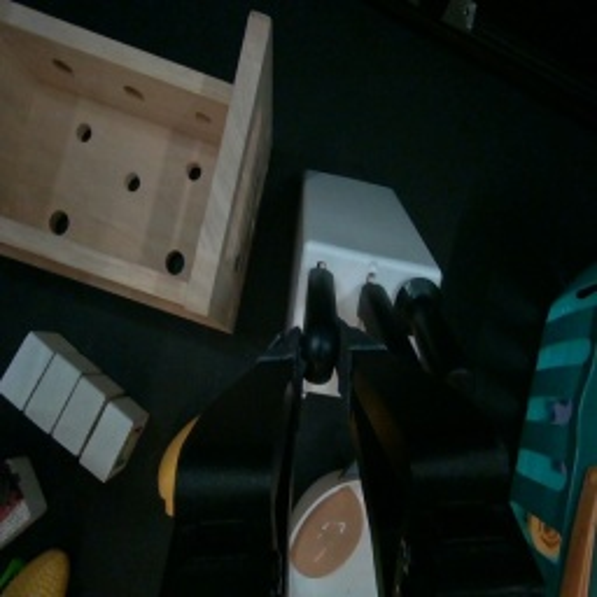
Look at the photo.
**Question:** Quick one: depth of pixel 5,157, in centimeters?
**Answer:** About 28.0 cm.

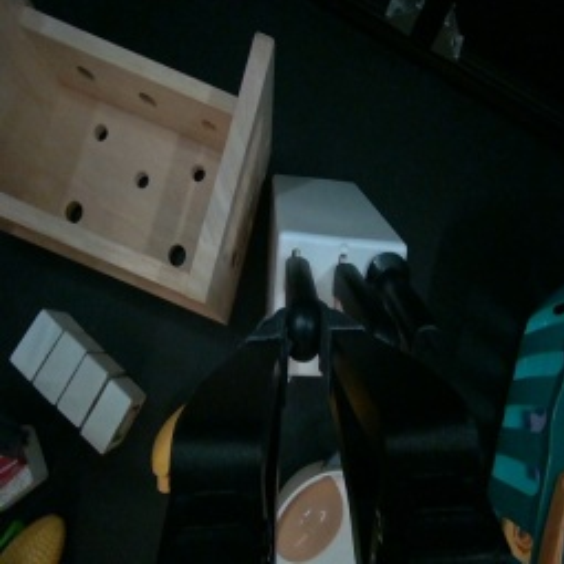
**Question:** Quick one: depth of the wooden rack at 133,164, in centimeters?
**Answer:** About 31.2 cm.

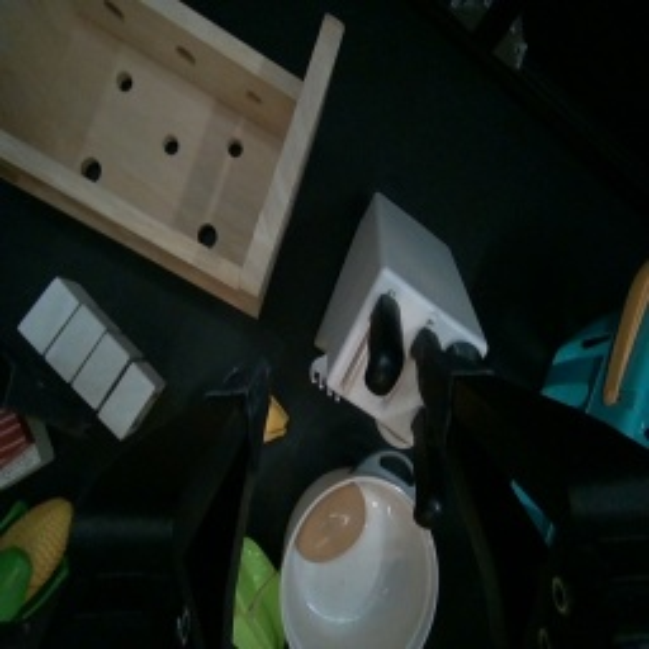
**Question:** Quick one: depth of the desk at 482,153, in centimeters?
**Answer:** About 37.2 cm.

